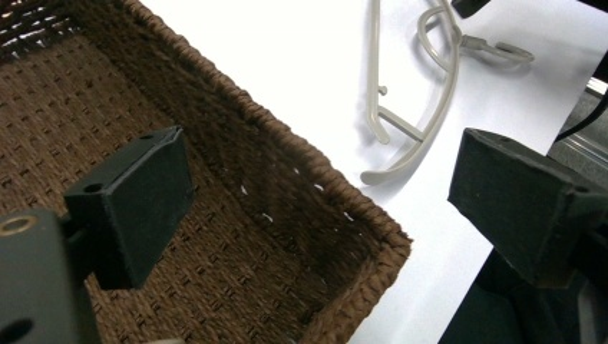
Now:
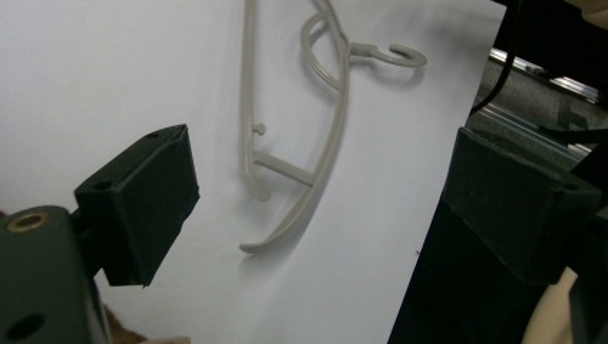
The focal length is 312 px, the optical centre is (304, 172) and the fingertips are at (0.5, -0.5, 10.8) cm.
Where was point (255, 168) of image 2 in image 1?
[378, 118]
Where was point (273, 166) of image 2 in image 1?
[392, 120]
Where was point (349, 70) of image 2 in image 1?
[459, 57]
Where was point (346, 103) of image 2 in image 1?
[455, 83]
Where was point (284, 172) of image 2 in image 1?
[400, 127]
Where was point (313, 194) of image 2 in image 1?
[423, 147]
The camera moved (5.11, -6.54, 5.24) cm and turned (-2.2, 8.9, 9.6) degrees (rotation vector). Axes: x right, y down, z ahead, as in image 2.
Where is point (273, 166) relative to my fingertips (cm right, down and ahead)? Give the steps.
Match in image 1: (392, 120)
Lens distortion: small
Without the rotation = (392, 120) rotated by (2.2, -8.9, -9.6) degrees = (332, 100)
Parallax in y = 100 - 166 = -66 px
Pixels from centre = 100 - 172 = -72 px
Depth = (focal length * move down - pixels from centre * move ahead) / parallax = (312 * (-6.54) - (-72) * 5.24) / (-66) = (-2040.48 - (-377.28)) / (-66) = -1663.2 / (-66) = 25.2 cm
Right of the camera = (x - centre x) * depth / focal length = (273 - 304) * 25.2 / 312 = -2.5 cm
Down from the camera = (y - centre y) * depth / focal length = (166 - 172) * 25.2 / 312 = -0.5 cm
From the fingertips = (right, down, depth) - fingertips = (-2.5, -0.5, 25.2) - (0.5, -0.5, 10.8) = (-3.0, 0.0, 14.4) cm
If I closed now, would that point be between the fingertips? no
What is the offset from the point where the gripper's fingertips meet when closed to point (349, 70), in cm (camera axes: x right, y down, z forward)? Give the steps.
Match in image 1: (459, 57)
Lens distortion: small
Without the rotation = (459, 57) rotated by (2.2, -8.9, -9.6) degrees = (384, 31)
Parallax in y = 31 - 70 = -39 px
Pixels from centre = 31 - 172 = -141 px
Depth = (focal length * move down - pixels from centre * move ahead) / parallax = (312 * (-6.54) - (-141) * 5.24) / (-39) = (-2040.48 - (-738.84)) / (-39) = -1301.64 / (-39) = 33.4 cm
Right of the camera = (x - centre x) * depth / focal length = (349 - 304) * 33.4 / 312 = 4.8 cm
Down from the camera = (y - centre y) * depth / focal length = (70 - 172) * 33.4 / 312 = -10.9 cm
From the fingertips = (right, down, depth) - fingertips = (4.8, -10.9, 33.4) - (0.5, -0.5, 10.8) = (4.3, -10.4, 22.6) cm
If I closed now, would that point be between the fingertips? no
